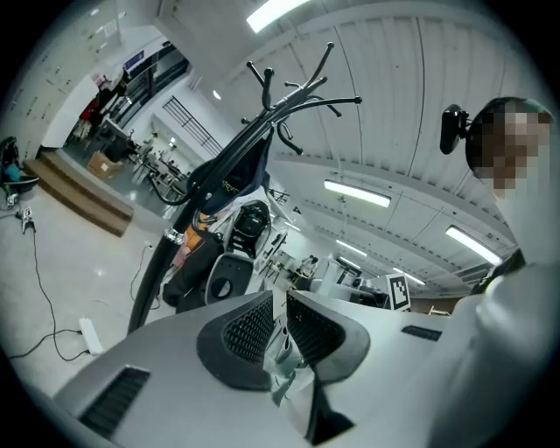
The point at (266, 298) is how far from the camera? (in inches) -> 3.7 in.
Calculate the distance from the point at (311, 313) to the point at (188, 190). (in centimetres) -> I get 33.2 cm.
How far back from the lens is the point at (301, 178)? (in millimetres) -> Estimated at 3169 mm.
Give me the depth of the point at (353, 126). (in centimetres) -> Maybe 134.0 cm.
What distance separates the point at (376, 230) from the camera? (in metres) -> The camera is 2.938 m from the point at (376, 230).
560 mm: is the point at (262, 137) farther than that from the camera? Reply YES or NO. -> NO
